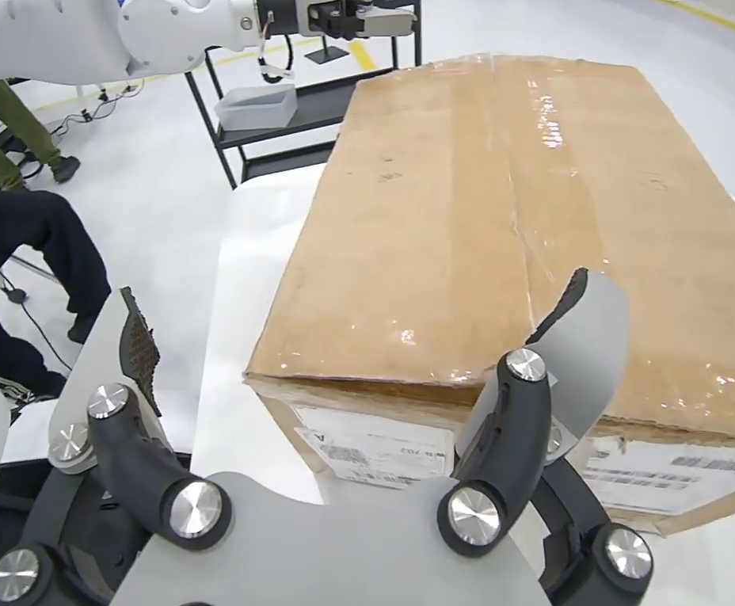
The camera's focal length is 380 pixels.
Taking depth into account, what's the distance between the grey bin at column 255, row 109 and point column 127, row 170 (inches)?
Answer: It's about 43.0 in.
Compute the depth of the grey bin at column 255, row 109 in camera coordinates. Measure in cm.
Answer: I'd estimate 126.1 cm.
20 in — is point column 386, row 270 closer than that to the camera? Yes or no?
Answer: yes
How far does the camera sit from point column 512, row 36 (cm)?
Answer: Estimated at 237.2 cm.
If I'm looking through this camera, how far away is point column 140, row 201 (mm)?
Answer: Roughly 1713 mm.
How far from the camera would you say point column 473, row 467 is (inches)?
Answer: Roughly 2.6 in from the viewpoint.
